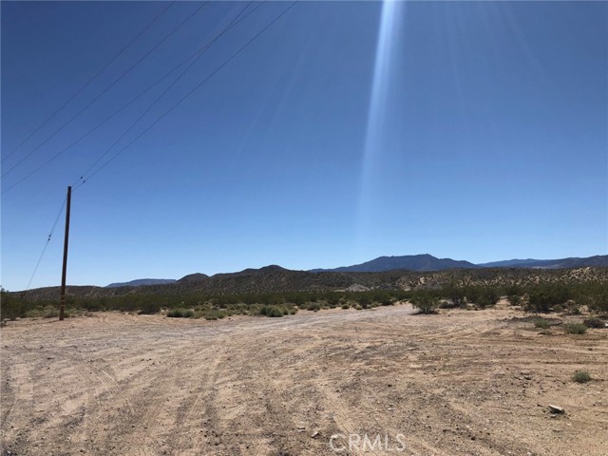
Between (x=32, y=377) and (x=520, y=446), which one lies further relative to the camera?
(x=32, y=377)

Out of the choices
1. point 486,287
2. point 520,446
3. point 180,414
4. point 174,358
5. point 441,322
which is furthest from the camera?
point 486,287

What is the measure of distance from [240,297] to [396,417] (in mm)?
46866

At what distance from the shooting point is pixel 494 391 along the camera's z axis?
8.79 meters

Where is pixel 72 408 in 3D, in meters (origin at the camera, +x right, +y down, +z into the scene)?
(-4.36, 3.39, 8.54)

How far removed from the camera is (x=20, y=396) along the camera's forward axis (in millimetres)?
9508

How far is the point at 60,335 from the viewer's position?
2102cm

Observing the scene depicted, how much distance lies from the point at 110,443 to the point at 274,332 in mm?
14938

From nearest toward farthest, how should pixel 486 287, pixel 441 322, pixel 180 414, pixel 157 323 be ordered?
pixel 180 414, pixel 441 322, pixel 157 323, pixel 486 287

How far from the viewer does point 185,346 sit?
1664cm

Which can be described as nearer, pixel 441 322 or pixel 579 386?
pixel 579 386

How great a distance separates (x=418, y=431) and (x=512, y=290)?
43.1 meters

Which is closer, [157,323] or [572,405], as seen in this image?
[572,405]

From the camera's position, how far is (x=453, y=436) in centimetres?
645

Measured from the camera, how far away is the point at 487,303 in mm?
37219

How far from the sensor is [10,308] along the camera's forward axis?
98.9ft

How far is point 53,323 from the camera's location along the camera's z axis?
1075 inches

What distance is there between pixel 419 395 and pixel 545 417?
221cm

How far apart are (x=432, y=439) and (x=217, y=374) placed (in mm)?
6254

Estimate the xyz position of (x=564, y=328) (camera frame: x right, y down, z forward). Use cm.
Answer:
(999, 384, 1734)

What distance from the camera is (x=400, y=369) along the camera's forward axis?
1126 cm

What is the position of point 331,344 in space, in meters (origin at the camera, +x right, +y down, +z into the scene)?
(0.97, 4.18, 16.25)

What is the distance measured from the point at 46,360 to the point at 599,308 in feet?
80.3
